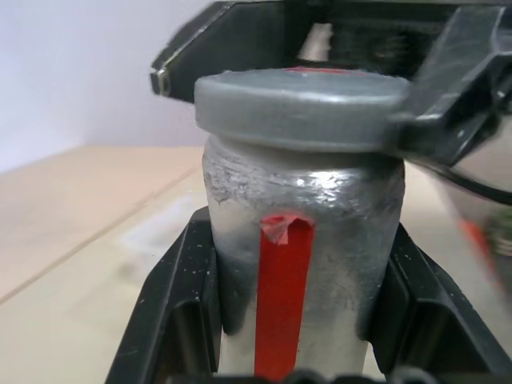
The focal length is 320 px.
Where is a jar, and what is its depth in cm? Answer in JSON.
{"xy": [305, 241], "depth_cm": 5.6}
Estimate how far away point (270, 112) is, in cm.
5.2
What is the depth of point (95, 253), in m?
0.298
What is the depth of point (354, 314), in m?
0.067
